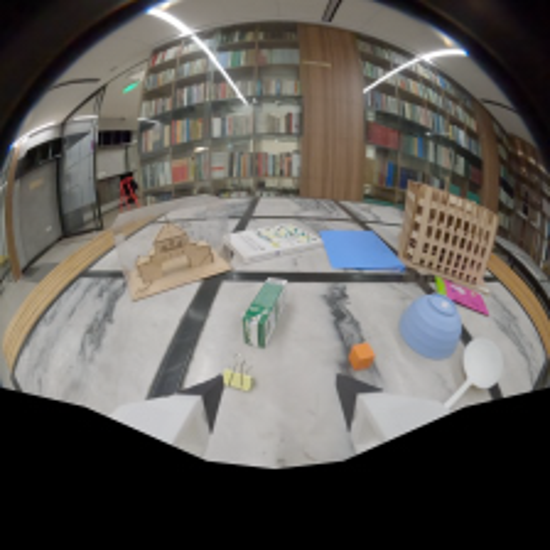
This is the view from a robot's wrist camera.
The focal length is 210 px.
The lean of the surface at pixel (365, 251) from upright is 88 deg.
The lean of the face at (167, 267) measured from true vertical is 0 deg.
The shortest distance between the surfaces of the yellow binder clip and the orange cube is 14.9 cm.
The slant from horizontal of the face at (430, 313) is 36 deg.
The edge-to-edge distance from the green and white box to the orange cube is 12.7 cm.
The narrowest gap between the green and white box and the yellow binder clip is 3.1 cm.
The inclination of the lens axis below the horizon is 30 deg.
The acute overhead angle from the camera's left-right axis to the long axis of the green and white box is 73 deg.
